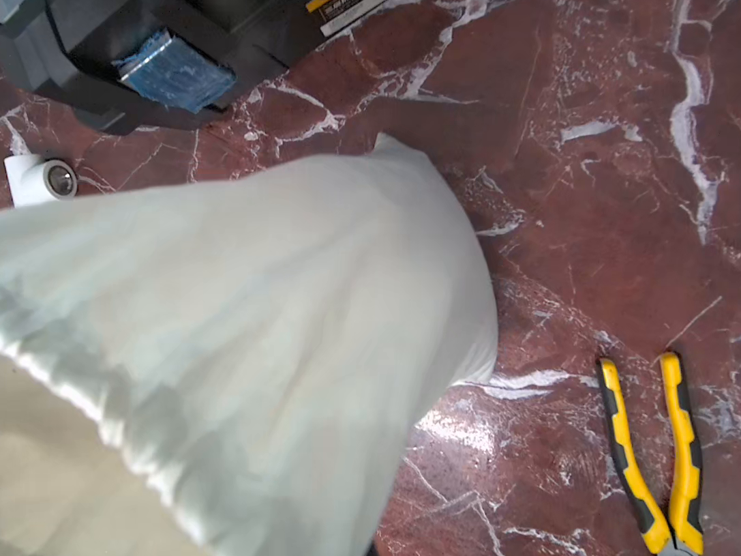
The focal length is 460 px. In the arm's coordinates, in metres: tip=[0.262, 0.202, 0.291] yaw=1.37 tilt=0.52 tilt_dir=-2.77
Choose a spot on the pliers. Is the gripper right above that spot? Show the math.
Pliers: at (672, 542)
Spot straight below the gripper: (430, 302)
Gap right in the picture ≈ 0.163 m
Gap up in the picture ≈ -0.141 m
Picture right, in the arm's axes = (cos(yaw), sin(yaw)) = (cos(1.37), sin(1.37)) = (0.199, 0.980)
Picture up, in the arm's axes = (-sin(yaw), cos(yaw)) = (-0.980, 0.199)
Move = gap right · picture right + gap up · picture up = 0.163 · (0.199, 0.980) + (-0.141) · (-0.980, 0.199) = (0.171, 0.132) m
Target = tip + move = (0.262, 0.202) + (0.171, 0.132) = (0.433, 0.334) m
Length of the move = √(0.171² + 0.132²) = 0.216 m
Lined up (within 0.02 m)? 0.216 ≥ 0.02, so no
